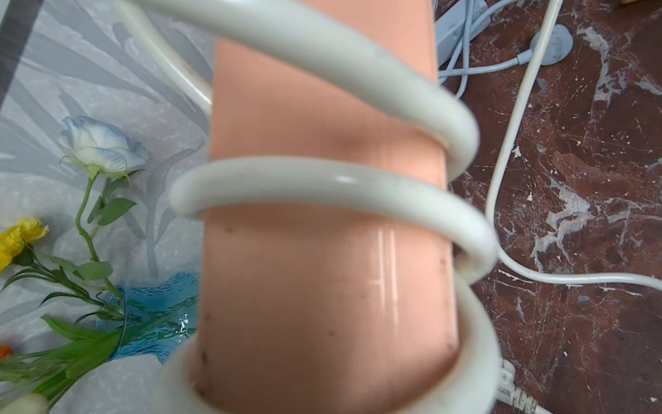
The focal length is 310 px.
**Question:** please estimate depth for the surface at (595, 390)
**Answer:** Approx. 28.1 cm.

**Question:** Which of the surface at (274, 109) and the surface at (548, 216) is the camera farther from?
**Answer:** The surface at (548, 216).

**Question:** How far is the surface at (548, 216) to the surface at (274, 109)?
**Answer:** Approx. 34.9 cm.

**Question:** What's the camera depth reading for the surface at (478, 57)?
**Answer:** Approx. 39.2 cm.

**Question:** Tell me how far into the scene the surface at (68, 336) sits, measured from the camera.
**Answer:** Approx. 39.7 cm.

